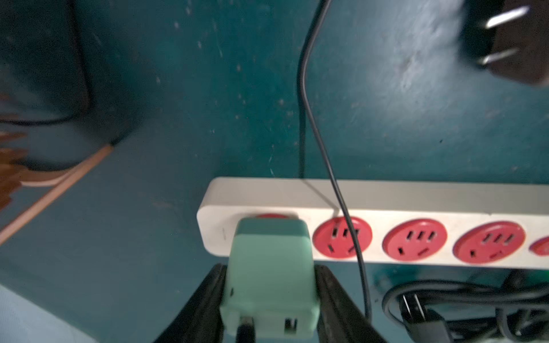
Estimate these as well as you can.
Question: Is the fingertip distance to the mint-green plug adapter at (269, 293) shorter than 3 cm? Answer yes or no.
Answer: Yes.

